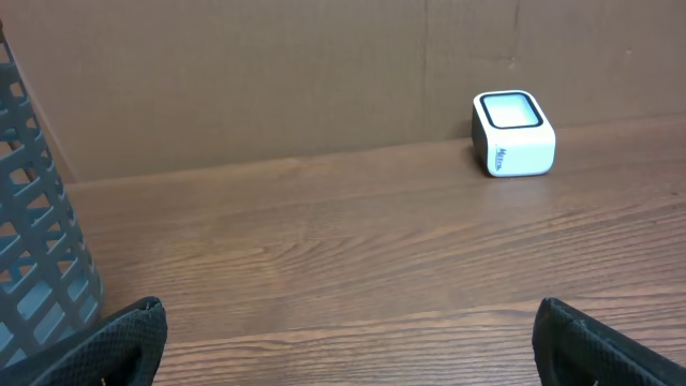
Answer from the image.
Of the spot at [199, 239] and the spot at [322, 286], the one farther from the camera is the spot at [199, 239].
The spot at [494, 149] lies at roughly 46 cm from the camera.
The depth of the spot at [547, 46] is 56 cm.
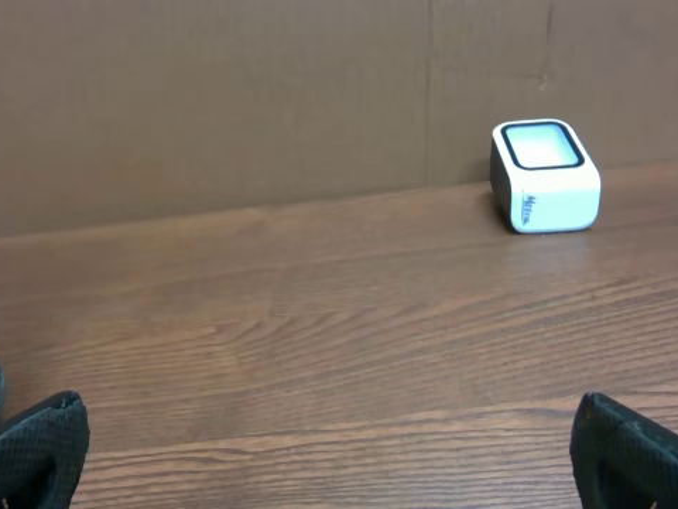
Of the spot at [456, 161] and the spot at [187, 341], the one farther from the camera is the spot at [456, 161].
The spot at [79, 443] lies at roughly 9 cm from the camera.
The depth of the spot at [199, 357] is 36 cm.
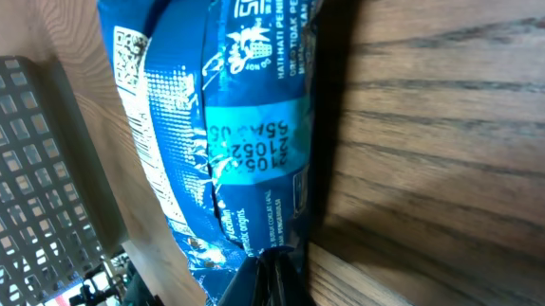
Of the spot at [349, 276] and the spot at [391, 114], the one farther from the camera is the spot at [349, 276].
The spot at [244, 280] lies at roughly 7 cm from the camera.
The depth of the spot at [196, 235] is 10 cm.
